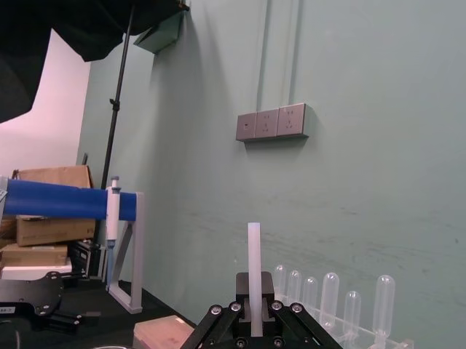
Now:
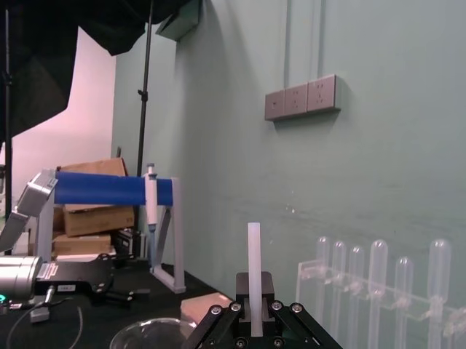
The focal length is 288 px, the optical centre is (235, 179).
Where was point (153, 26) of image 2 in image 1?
[131, 37]
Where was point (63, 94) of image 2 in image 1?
[28, 96]
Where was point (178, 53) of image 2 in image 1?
[155, 66]
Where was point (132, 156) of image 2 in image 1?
[98, 165]
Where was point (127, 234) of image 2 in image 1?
[86, 246]
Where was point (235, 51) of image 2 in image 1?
[211, 70]
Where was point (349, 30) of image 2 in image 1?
[319, 63]
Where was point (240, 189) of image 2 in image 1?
[207, 207]
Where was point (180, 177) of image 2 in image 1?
[146, 190]
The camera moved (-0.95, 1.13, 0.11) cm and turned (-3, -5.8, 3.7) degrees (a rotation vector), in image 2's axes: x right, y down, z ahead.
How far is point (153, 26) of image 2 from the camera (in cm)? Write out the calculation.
Same point in image 1: (131, 37)
Lens distortion: small
Corrected for the turn = (131, 37) rotated by (3, 5.8, -3.7) degrees = (151, 29)
Disparity in y = 29 - 26 = 3 px, too small to triangulate
Depth ≈ 172.9 cm
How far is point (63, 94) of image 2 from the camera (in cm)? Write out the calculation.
Same point in image 1: (28, 96)
Lens distortion: small
Corrected for the turn = (28, 96) rotated by (3, 5.8, -3.7) degrees = (62, 97)
Disparity in y = 97 - 94 = 3 px, too small to triangulate
Depth ≈ 118.8 cm
